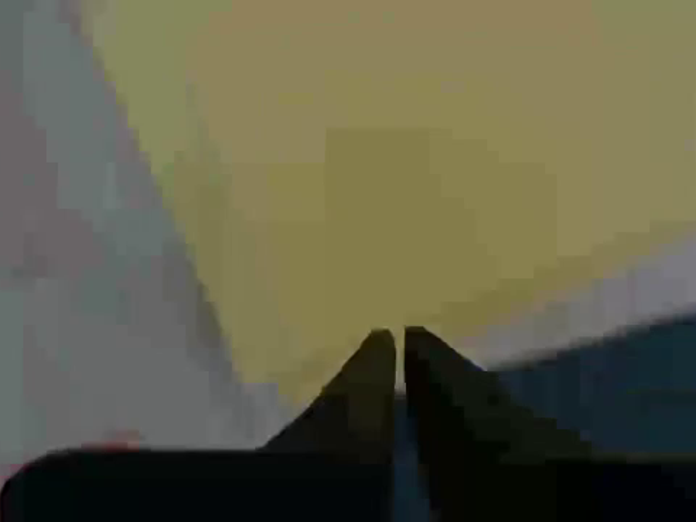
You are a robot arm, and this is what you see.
### Could you estimate how far the dark sheet seen at (669, 379) is from the camera in cm?
That's 15.0 cm.

### Depth estimate for pixel (132, 79), please. Use cm.
12.7 cm, roughly.

### Which one is closer to the lens, pixel (431, 437) or pixel (54, 61), in this image?
Pixel (431, 437).

### How far is pixel (431, 437) located from the dark sheet seen at (669, 379) in cm?
They're about 11.7 cm apart.

### Please identify which of pixel (579, 284) and pixel (422, 437) is nearest the camera.
The nearer one is pixel (422, 437).

### Tell me the distance from the camera to pixel (100, 65). Use cm.
Looks like 12.6 cm.

### How far is pixel (142, 316) from where the picture was taken in cm?
Approximately 14.0 cm.

